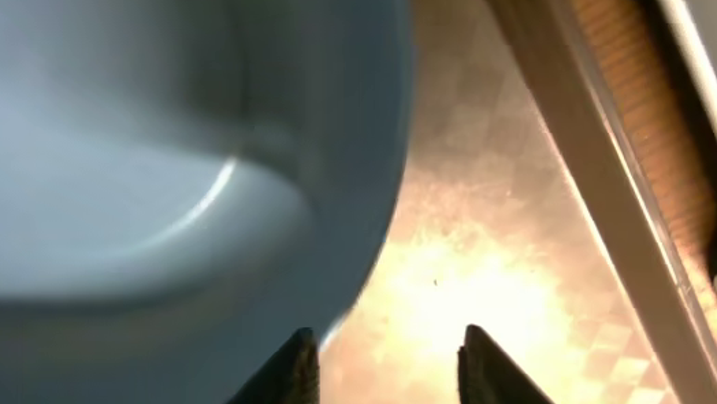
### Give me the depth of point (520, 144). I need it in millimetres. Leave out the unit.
136

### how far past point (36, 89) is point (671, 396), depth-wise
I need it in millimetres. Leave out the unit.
28

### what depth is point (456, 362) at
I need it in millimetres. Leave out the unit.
164

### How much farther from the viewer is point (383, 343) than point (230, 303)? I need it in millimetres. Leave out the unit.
24

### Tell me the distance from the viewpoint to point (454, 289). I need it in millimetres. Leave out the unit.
154

